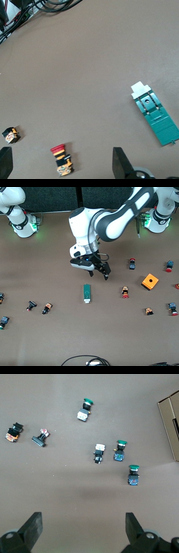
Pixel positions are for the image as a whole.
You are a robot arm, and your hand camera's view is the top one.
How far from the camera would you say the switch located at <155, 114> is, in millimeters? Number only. 346
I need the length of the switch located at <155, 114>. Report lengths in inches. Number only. 5.5
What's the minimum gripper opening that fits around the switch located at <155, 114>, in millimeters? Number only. 42
